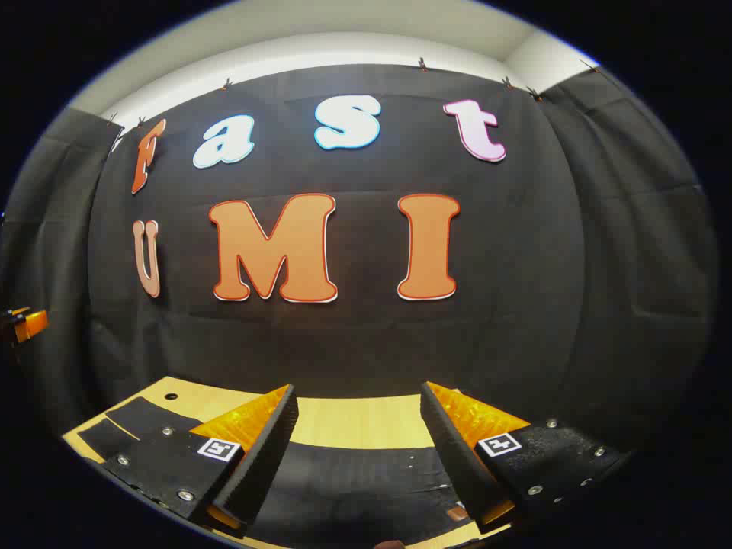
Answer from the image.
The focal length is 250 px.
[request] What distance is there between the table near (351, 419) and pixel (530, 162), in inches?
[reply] approximately 43.1 inches
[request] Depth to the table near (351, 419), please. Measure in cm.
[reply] approximately 57.3 centimetres
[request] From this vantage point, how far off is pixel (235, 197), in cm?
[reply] approximately 61.2 centimetres
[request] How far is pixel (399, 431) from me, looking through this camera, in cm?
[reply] approximately 50.7 centimetres
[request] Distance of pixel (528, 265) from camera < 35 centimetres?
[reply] no
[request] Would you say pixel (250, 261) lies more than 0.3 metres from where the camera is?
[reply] yes
